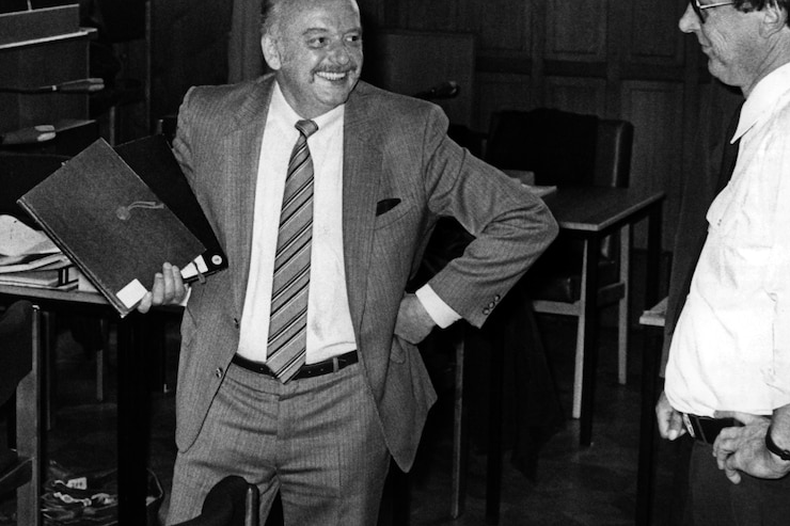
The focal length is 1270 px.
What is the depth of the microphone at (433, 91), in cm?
370.7
